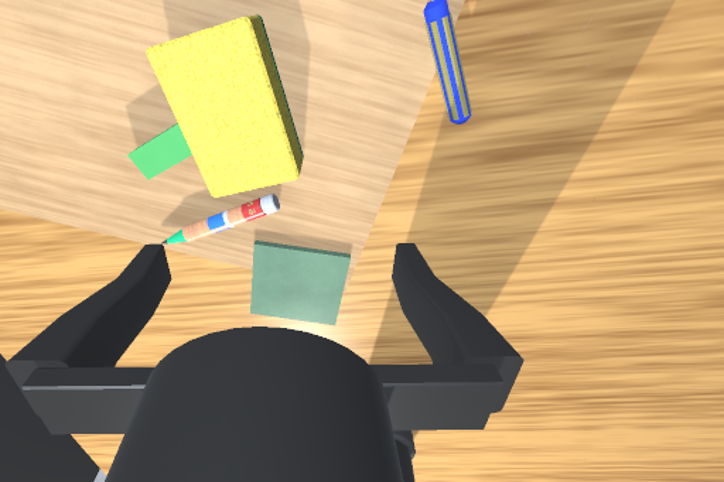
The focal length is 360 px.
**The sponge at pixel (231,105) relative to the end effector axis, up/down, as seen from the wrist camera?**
37 mm up

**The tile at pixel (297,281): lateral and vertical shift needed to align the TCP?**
2 mm right and 126 mm down

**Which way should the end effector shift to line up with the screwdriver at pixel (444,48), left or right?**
Right

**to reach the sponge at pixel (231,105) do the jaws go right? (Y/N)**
N

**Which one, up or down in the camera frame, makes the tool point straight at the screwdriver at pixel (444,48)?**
Up

